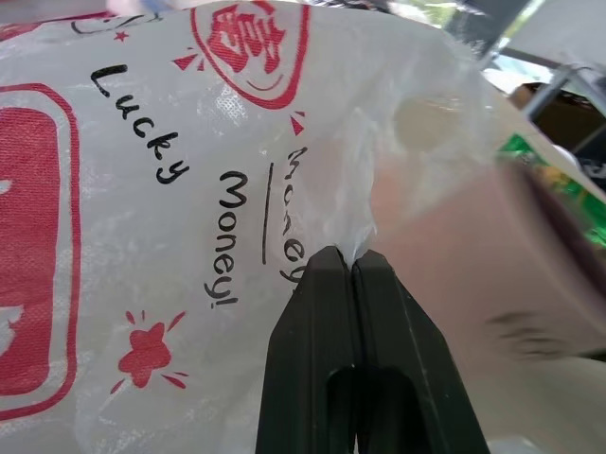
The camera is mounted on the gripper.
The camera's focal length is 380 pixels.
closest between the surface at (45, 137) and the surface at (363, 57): the surface at (45, 137)
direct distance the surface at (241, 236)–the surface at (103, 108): 2.0 in
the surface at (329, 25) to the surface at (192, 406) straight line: 4.7 in
